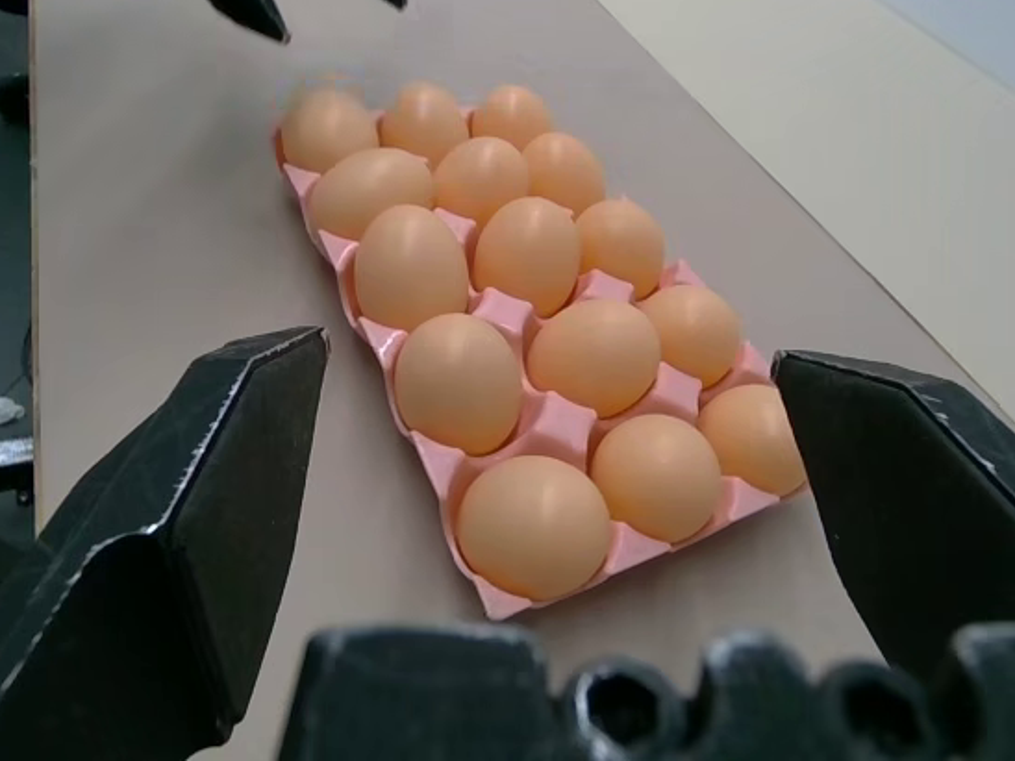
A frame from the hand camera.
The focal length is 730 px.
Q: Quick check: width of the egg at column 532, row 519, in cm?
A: 4.1 cm
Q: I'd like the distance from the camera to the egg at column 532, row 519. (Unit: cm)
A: 19.1 cm
